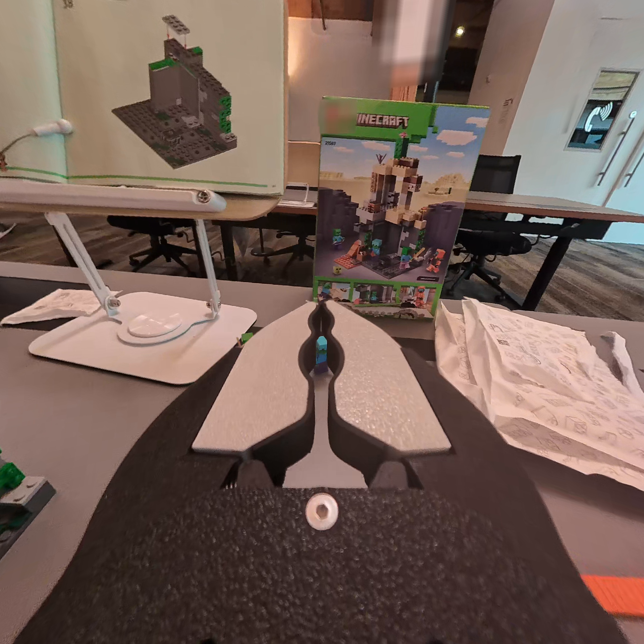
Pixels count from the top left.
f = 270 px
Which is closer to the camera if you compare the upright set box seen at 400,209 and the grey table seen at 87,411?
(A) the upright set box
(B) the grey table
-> B
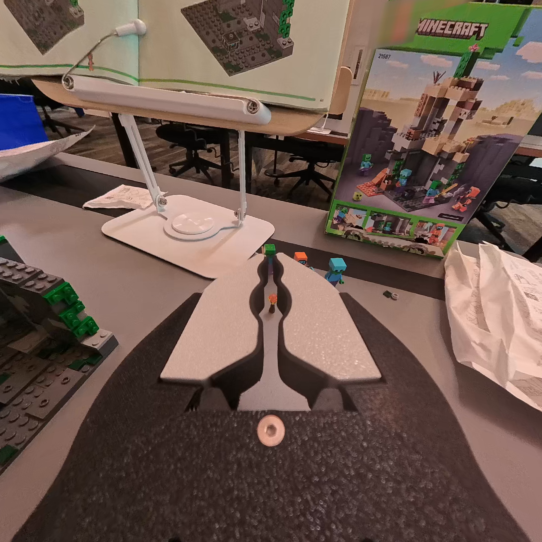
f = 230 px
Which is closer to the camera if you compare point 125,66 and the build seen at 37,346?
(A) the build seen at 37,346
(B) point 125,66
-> A
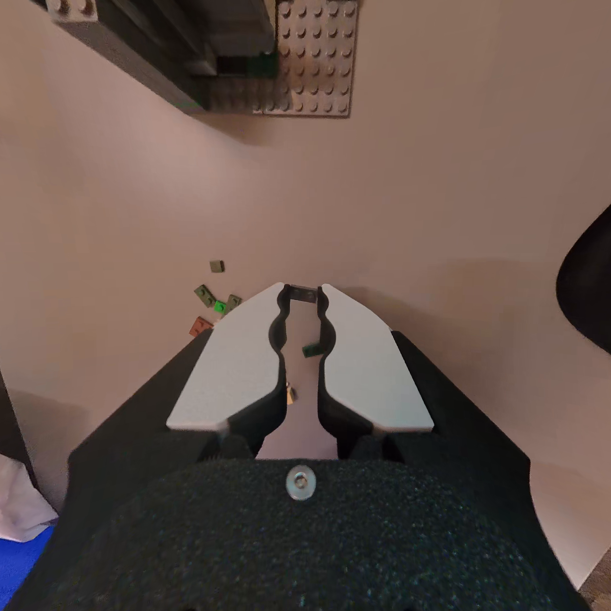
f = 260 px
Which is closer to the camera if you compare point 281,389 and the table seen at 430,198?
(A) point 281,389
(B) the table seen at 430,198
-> A
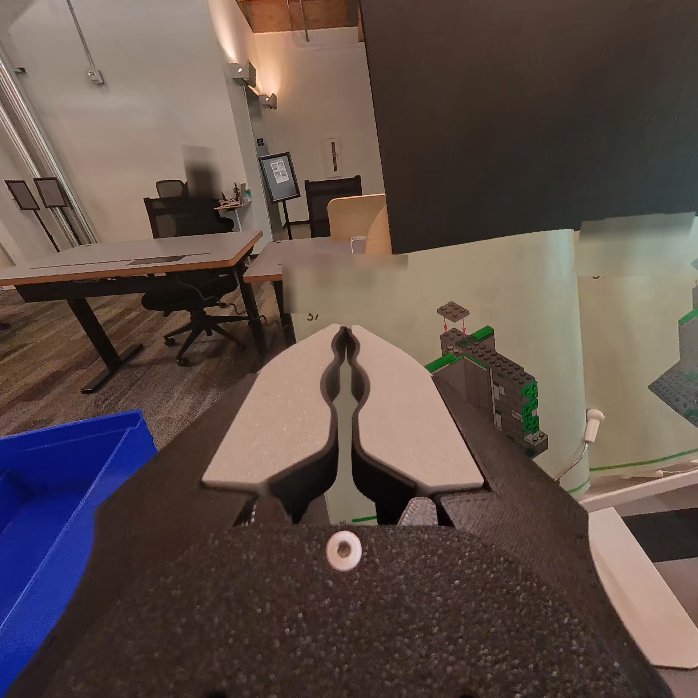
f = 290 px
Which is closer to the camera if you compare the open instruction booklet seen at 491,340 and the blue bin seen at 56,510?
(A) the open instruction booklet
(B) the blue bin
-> A
